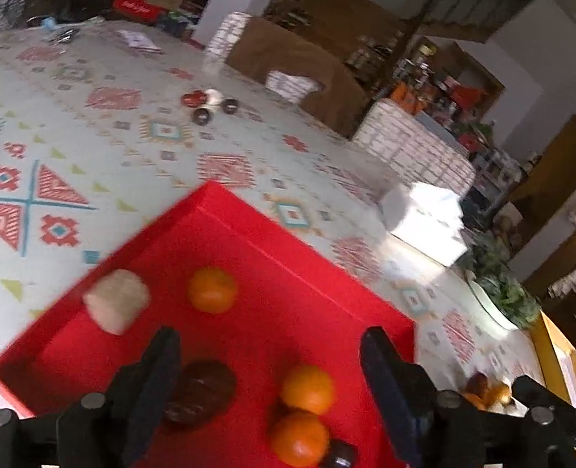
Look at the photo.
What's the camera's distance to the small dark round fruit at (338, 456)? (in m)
0.17 m.

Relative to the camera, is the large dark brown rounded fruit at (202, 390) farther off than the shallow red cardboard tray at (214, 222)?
No.

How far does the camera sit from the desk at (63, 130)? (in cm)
28 cm.

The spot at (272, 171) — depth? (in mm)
439 mm.

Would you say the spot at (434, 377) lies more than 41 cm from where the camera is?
No.

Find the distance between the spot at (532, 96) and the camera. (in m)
3.57 m.

